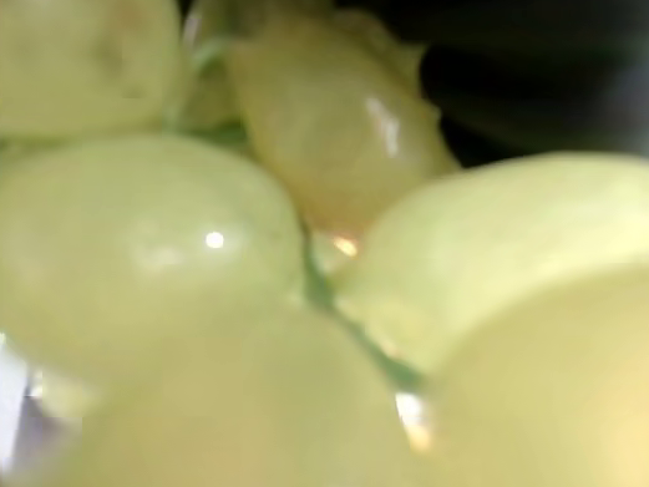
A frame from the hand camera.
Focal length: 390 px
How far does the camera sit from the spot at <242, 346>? About 7.1 cm.
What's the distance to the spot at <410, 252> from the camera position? About 8.1 cm.
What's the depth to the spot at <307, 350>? About 7.2 cm.
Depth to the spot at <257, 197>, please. About 7.3 cm.
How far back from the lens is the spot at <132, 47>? About 6.9 cm.
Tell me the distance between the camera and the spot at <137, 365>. About 6.1 cm.
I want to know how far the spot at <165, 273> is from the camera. About 6.9 cm.
